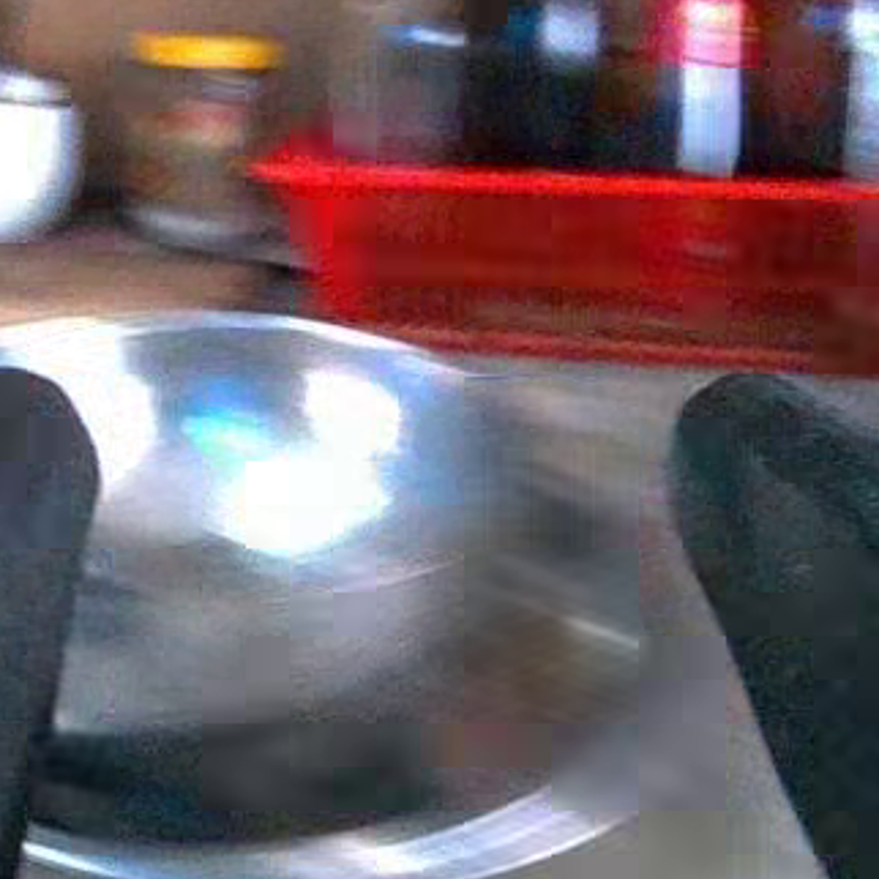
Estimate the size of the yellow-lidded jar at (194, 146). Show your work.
Real size ≈ 11.6 cm
Endpoints: (186, 248), (204, 33)
Apparent size = √((204 − 186)² + (248 − 33)²) = 216 px
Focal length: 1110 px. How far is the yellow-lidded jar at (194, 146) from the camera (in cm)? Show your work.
Depth = focal length × real size / apparent size = 1110 × 11.6 / 216 = 59.6 cm
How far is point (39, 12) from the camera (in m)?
0.68
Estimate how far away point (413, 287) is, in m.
0.47
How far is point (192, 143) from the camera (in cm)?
59.8
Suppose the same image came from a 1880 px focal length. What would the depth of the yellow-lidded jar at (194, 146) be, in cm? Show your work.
Depth = focal length × real size / apparent size = 1880 × 11.6 / 216 = 101.0 cm
